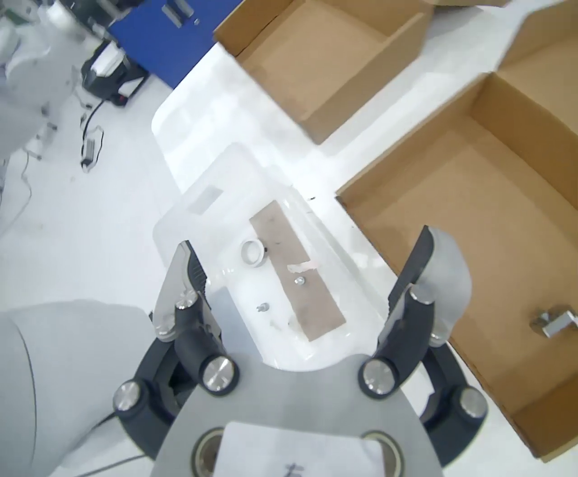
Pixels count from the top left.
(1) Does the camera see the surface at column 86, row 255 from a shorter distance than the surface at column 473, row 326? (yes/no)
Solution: No
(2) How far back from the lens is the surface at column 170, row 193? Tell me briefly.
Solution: Its depth is about 148.6 cm.
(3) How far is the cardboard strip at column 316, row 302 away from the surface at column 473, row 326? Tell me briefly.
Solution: 18.6 cm or so.
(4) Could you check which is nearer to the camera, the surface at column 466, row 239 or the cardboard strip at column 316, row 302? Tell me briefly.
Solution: The nearer one is the surface at column 466, row 239.
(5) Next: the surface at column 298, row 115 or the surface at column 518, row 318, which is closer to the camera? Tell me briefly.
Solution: The surface at column 518, row 318 is nearer.
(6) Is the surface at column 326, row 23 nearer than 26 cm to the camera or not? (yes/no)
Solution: No
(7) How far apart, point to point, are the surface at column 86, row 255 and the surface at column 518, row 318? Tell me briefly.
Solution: Somewhere around 247.8 cm.
